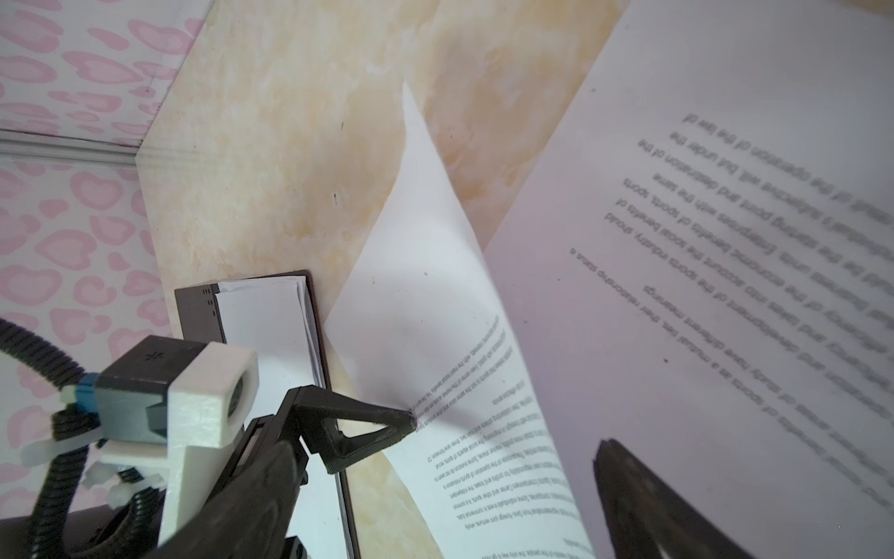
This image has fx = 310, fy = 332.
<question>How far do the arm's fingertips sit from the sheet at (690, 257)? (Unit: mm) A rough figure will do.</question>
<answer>110 mm</answer>
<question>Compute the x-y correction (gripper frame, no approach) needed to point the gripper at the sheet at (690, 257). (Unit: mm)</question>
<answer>right by 92 mm / up by 43 mm</answer>
